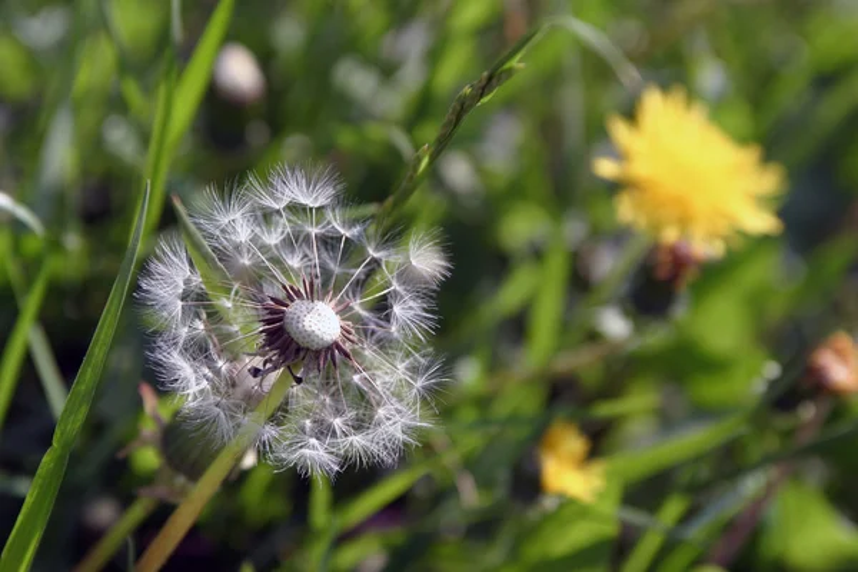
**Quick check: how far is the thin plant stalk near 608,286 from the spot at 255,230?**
4.3 in

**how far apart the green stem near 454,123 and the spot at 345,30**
4.6 in

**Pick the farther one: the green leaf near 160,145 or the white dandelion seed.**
the green leaf

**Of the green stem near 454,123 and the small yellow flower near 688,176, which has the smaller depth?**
the green stem

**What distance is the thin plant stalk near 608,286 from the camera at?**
11.8 in

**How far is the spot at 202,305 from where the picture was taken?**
7.9 in

